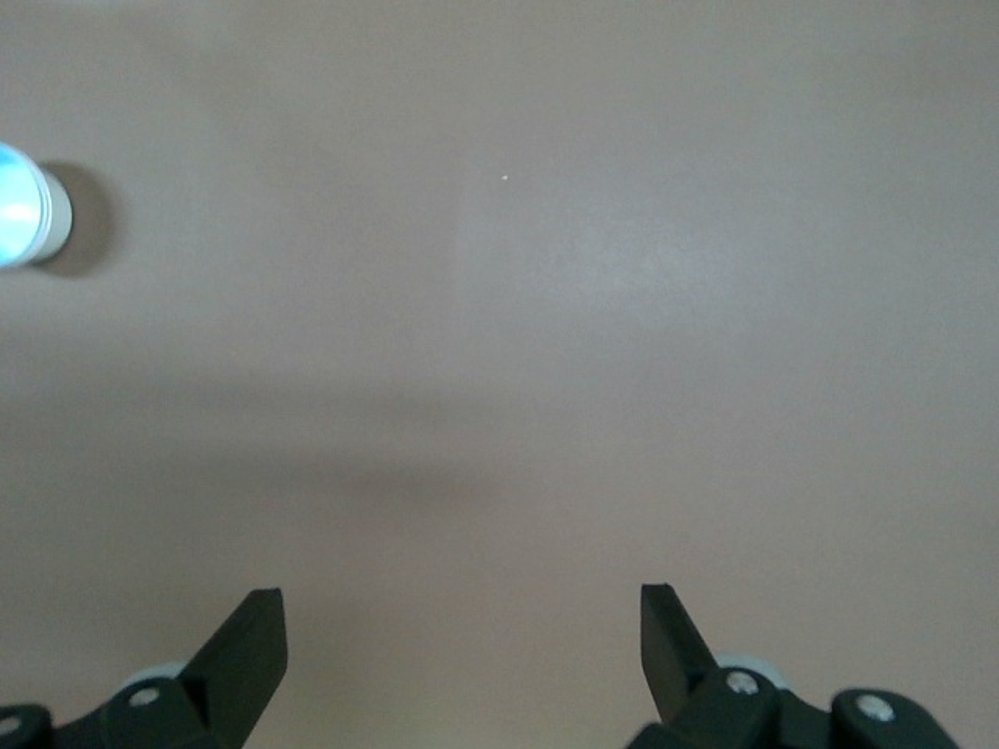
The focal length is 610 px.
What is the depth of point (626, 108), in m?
0.605
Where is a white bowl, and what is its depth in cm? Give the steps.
Location: (36, 211)
Opposite edges: (35, 163), (35, 262)
Apparent span = 262 - 163 = 99 px
Physical span ≈ 9.9 cm
Distance = focal length * physical span / apparent span = 610 * 9.9 / 99 = 61.0 cm
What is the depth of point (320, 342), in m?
0.642
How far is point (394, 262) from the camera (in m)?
0.631
